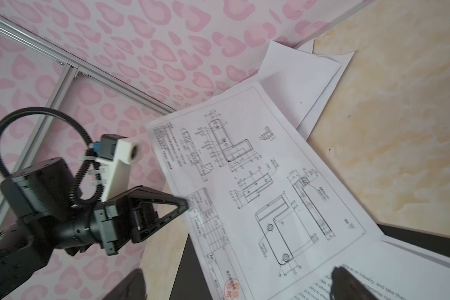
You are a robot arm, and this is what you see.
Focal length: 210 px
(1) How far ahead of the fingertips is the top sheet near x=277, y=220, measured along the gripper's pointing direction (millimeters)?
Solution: 153 mm.
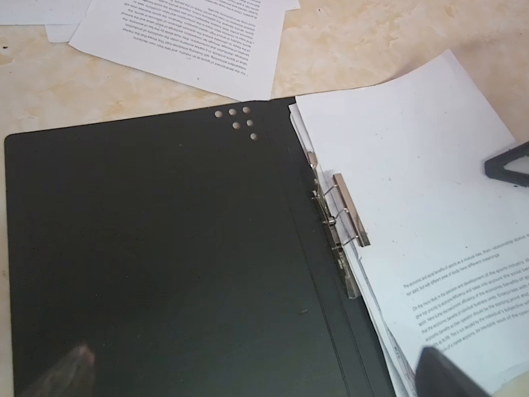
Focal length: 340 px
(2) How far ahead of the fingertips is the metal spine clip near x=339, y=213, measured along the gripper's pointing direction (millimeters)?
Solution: 212 mm.
